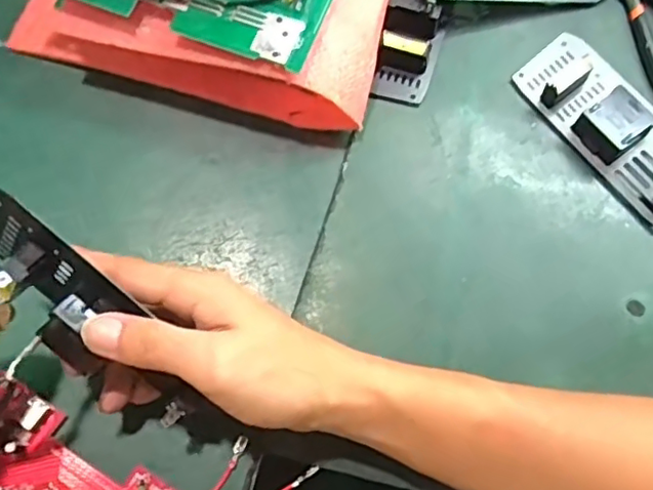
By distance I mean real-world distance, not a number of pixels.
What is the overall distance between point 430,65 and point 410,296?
16.0cm

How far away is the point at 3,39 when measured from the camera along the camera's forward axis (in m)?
0.42

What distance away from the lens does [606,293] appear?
0.37m

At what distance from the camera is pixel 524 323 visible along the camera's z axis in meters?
0.36

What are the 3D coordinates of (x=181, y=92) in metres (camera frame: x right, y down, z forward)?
(-0.094, -0.099, 0.411)

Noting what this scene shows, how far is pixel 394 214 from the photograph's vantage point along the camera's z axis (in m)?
0.38

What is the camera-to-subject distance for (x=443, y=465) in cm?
29.3

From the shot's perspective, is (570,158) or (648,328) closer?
(648,328)

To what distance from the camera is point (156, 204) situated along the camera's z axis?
15.41 inches

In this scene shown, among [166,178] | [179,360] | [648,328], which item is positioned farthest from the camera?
[166,178]

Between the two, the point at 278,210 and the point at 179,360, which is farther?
the point at 278,210

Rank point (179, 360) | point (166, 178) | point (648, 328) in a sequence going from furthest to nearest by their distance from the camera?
point (166, 178), point (648, 328), point (179, 360)

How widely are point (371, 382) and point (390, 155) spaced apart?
165mm

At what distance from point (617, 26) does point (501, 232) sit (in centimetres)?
18.3

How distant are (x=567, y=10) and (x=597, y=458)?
308 millimetres

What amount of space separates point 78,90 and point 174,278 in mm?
189

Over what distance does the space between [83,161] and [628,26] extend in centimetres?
37.8

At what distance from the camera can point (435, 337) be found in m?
0.36

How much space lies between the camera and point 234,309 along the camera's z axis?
28.4cm

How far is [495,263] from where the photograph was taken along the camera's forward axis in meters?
0.37

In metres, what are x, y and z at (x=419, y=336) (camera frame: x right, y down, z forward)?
(0.054, 0.053, 0.359)

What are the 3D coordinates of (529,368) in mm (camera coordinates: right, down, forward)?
(115, 70, 350)

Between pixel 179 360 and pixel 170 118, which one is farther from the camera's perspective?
pixel 170 118
